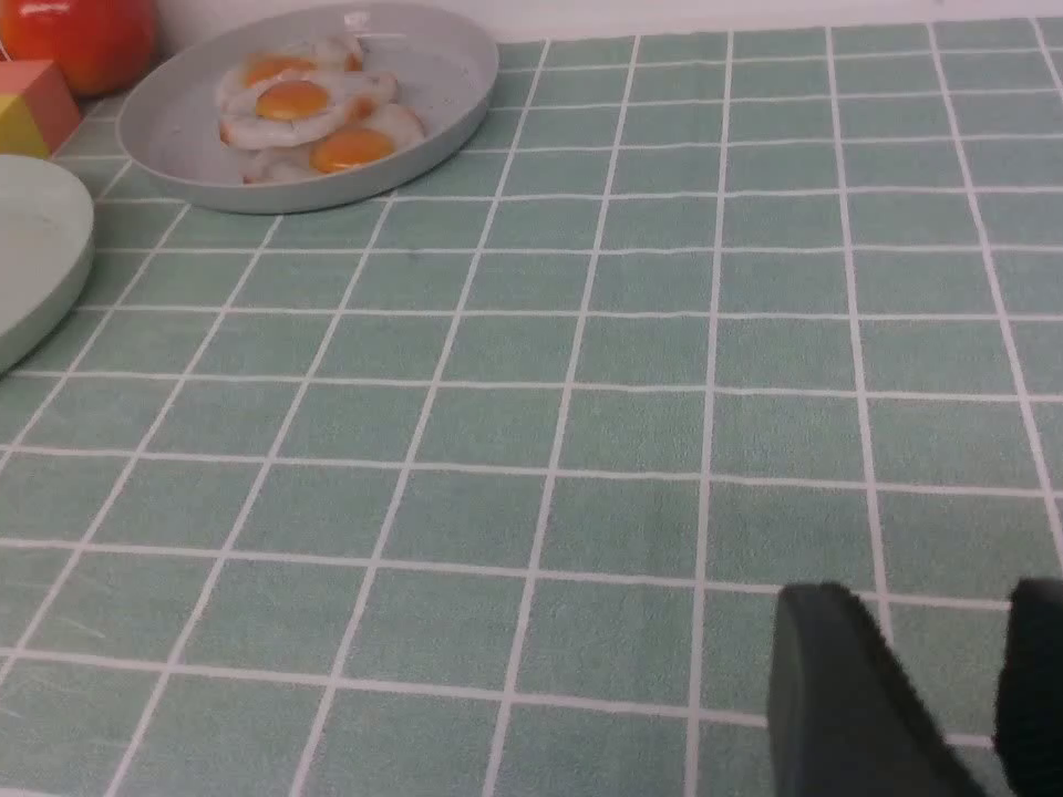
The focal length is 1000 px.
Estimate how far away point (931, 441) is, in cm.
31.1
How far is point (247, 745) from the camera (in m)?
0.262
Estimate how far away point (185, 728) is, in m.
0.269
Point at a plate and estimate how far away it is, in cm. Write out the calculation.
Pixel: (427, 45)
Endpoints: (122, 147), (497, 71)
Apparent size = √((497 - 122)² + (147 - 71)²) = 383 px
Physical size ≈ 18.6 cm
Distance from the camera = focal length · physical size / apparent size = 1000 · 18.6 / 383 = 48.6 cm
